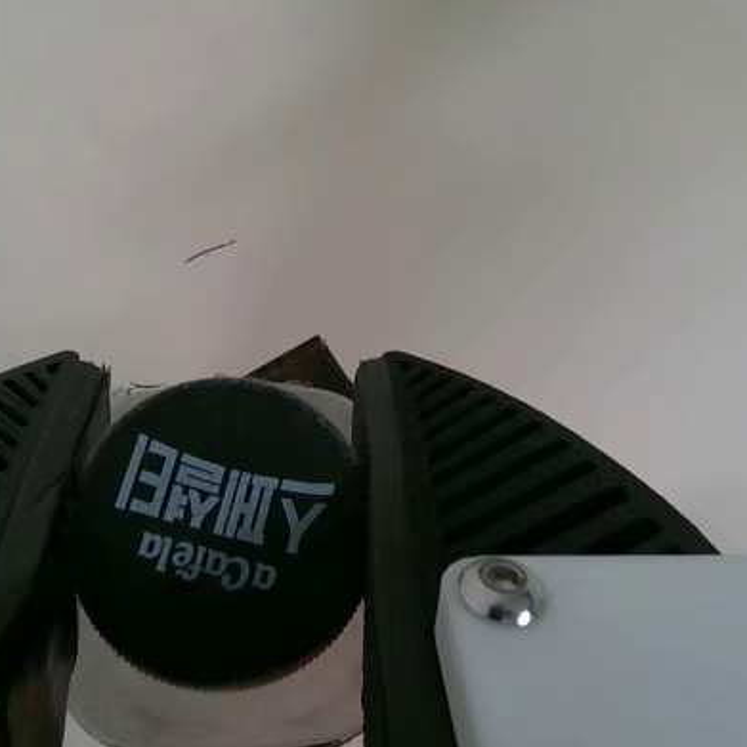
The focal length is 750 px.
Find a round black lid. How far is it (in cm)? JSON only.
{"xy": [220, 520], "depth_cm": 9.5}
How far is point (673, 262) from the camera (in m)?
0.32
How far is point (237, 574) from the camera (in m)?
0.09
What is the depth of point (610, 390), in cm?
30.4
